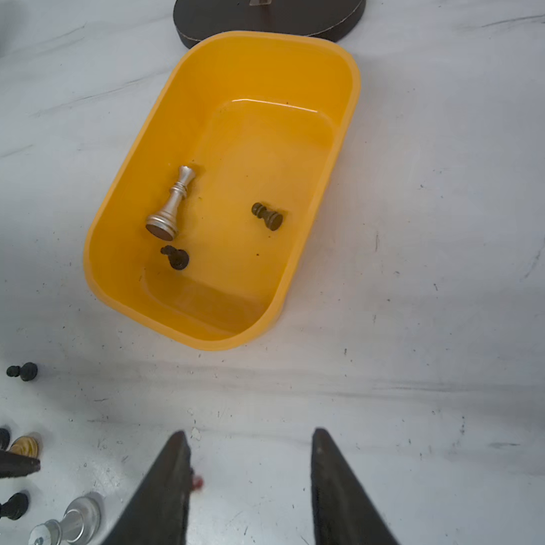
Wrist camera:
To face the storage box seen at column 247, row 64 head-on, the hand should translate 2 mm left and 99 mm up.
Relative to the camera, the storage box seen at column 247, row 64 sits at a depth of 311 mm.
